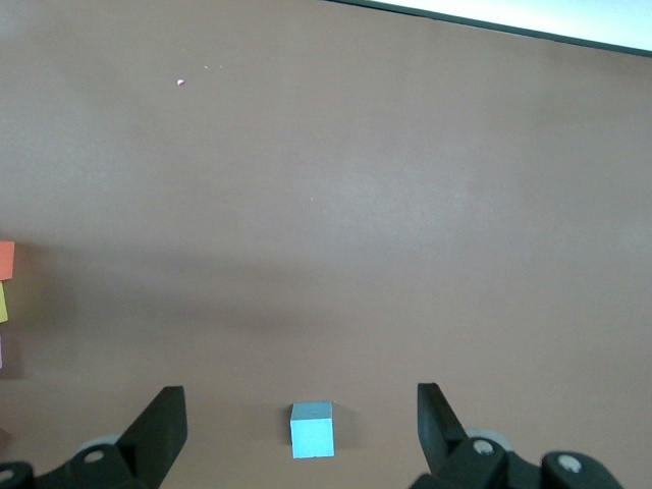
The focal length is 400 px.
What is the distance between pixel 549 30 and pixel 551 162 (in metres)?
0.200

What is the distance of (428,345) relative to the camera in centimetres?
62.9

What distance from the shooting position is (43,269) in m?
0.618

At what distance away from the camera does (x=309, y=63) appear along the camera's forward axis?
0.604 metres

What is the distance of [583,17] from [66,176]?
0.820 meters

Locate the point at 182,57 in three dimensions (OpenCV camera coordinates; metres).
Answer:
(-0.224, -0.290, 0.602)

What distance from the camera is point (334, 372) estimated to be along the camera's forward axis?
63.0 centimetres

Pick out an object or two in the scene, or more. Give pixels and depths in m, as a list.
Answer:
- lone light blue block [313, 429]: 0.576 m

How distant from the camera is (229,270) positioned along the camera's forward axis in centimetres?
62.0

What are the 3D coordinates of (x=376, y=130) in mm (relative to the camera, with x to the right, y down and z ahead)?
(74, -178, 610)

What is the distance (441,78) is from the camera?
606 millimetres

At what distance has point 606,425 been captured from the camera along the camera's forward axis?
63.8cm

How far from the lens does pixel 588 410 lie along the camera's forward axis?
25.05 inches

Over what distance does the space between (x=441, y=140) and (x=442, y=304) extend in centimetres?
25.7

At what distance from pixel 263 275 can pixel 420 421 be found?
0.494 meters
